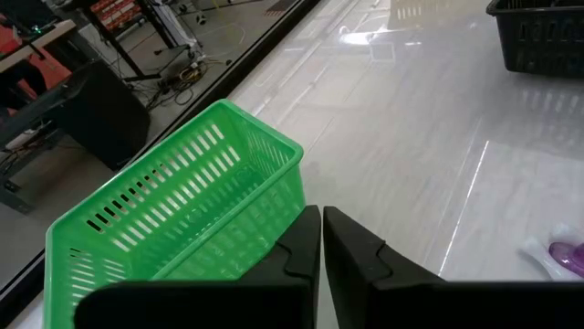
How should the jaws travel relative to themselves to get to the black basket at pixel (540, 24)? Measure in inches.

5.4 inches to the right, 3.0 inches up and 3.9 inches forward

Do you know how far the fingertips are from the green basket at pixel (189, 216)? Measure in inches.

6.5 inches

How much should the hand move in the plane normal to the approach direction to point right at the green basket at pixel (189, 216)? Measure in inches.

3.8 inches to the left and 2.5 inches down

